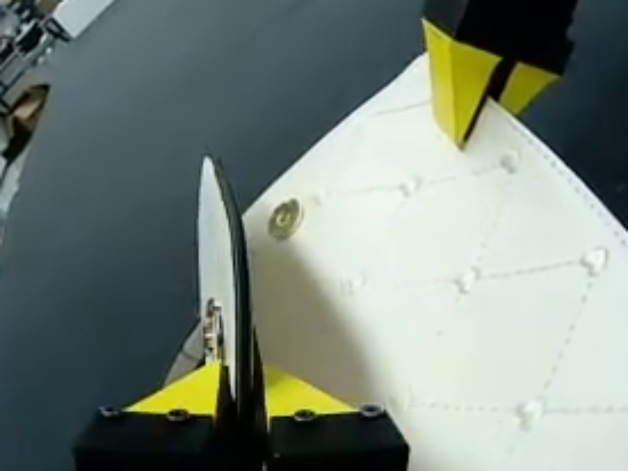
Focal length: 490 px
- Which is the more distant of pixel (42, 138) and pixel (37, 296)? Tell me briefly.
- I'd go with pixel (42, 138).
- Who is nearer to the camera, the brass stud at (286, 218) or pixel (569, 453)? Tell me briefly.
- Pixel (569, 453).
- From where this photo was taken, how far away is pixel (17, 65), in cm? Tell me briefly.
- Around 448.3 centimetres.
- In this image, which is closer: pixel (67, 12) or pixel (519, 364)? Tell me briefly.
- pixel (519, 364)
- please estimate depth for pixel (35, 58)
Answer in cm. Tell me briefly.
- I'd estimate 386.7 centimetres.
- How far apart are the brass stud at (286, 218) and pixel (37, 296) in real space, point to point, in cm? Tell me briefly.
- Roughly 32.6 centimetres in a straight line.
